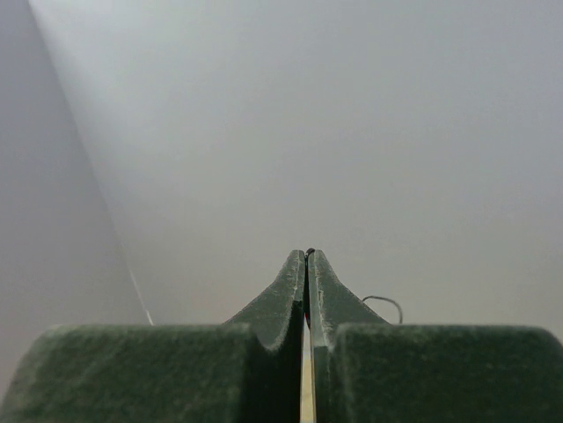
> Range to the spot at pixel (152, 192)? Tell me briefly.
Estimated at 943 mm.
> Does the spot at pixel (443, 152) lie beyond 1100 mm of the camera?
no
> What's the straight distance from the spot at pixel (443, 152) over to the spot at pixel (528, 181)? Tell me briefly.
Around 141 mm, point to point.
